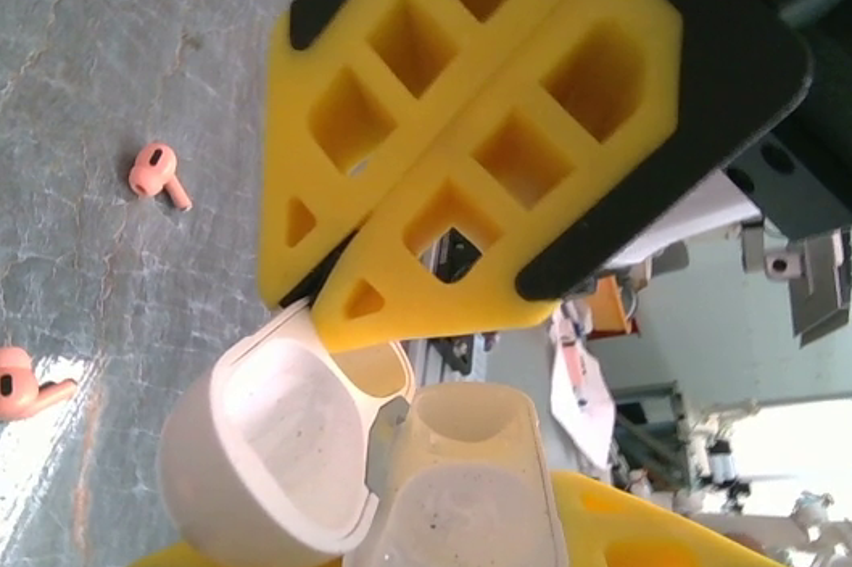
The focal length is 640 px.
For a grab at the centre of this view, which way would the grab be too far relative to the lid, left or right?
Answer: Right
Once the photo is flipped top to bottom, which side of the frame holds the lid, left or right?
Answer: Left
